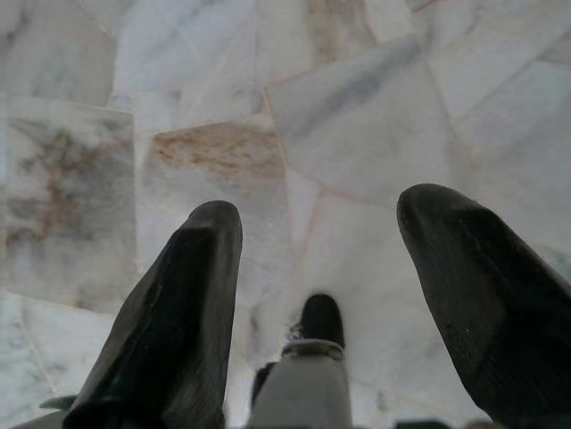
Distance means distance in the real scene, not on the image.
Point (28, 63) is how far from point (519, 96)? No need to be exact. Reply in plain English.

The actual distance between point (519, 96) and point (28, 63) is close to 107 cm.

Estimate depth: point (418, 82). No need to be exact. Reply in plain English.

The camera depth at point (418, 82) is 67 cm.

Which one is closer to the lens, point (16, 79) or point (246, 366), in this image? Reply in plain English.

The nearer to the camera, of point (16, 79) and point (246, 366), is point (246, 366).

